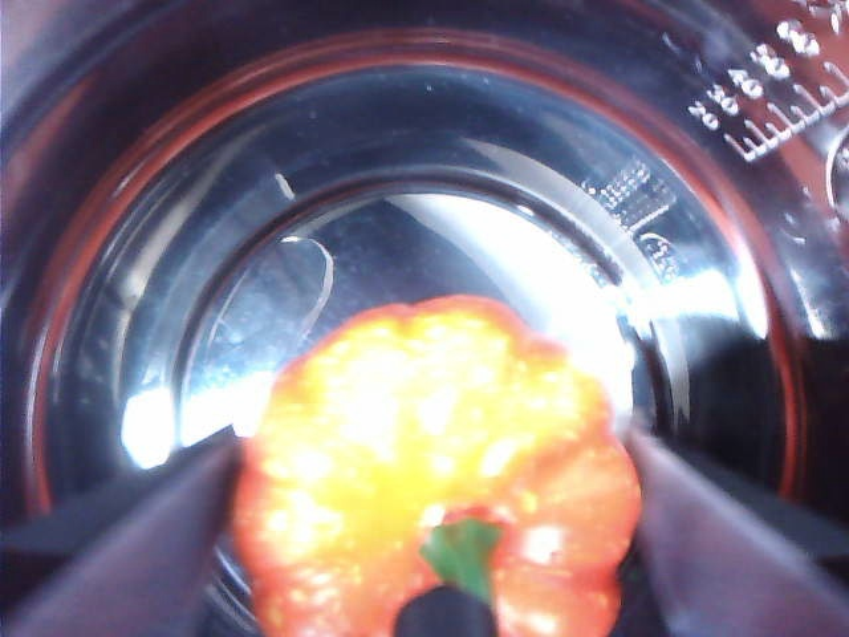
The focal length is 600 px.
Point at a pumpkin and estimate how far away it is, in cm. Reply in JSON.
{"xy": [438, 491], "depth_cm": 9.3}
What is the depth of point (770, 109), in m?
0.115
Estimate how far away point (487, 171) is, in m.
0.180
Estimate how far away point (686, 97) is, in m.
0.125
